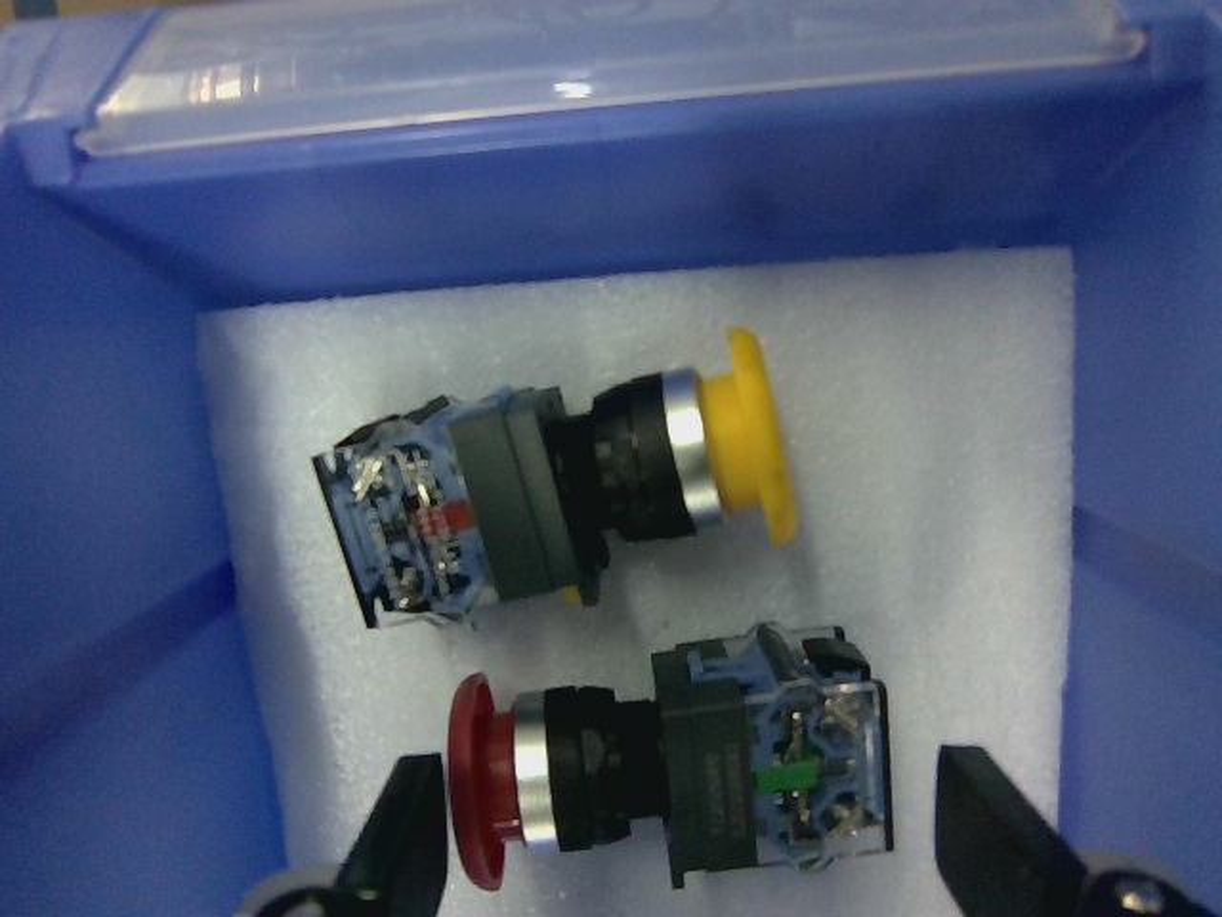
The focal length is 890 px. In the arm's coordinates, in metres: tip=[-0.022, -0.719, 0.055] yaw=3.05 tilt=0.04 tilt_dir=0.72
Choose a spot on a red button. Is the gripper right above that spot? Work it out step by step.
Red button: pixel (669, 784)
Going straight down, the gripper lands at: (684, 779)
Offset right in the picture ~ -0.003 m
Offset up in the picture ~ 0.001 m
Picture right, in the arm's axes = (cos(yaw), sin(yaw)) = (cos(3.05), sin(3.05)) = (-0.996, 0.091)
Picture up, in the arm's axes = (-sin(yaw), cos(yaw)) = (-0.091, -0.996)
Move = offset right * picture right + offset up * picture up = -0.003 * (-0.996, 0.091) + 0.001 * (-0.091, -0.996) = (0.003, -0.001) m
Target = tip + move = (-0.022, -0.719) + (0.003, -0.001) = (-0.019, -0.720) m
Length of the move = sqrt(0.003**2 + (-0.001)**2) = 0.003 m
Lined up (within 0.02 m)? 0.003 < 0.02, so yes
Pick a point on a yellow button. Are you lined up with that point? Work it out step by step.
Yellow button: pixel (556, 497)
Going straight down, the gripper lands at: (684, 779)
Offset right in the picture ~ -0.021 m
Offset up in the picture ~ 0.053 m
Picture right, in the arm's axes = (cos(yaw), sin(yaw)) = (cos(3.05), sin(3.05)) = (-0.996, 0.091)
Picture up, in the arm's axes = (-sin(yaw), cos(yaw)) = (-0.091, -0.996)
Move = offset right * picture right + offset up * picture up = -0.021 * (-0.996, 0.091) + 0.053 * (-0.091, -0.996) = (0.016, -0.055) m
Target = tip + move = (-0.022, -0.719) + (0.016, -0.055) = (-0.006, -0.774) m
Length of the move = sqrt(0.016**2 + (-0.055)**2) = 0.057 m
Lined up (within 0.02 m)? 0.057 >= 0.02, so no
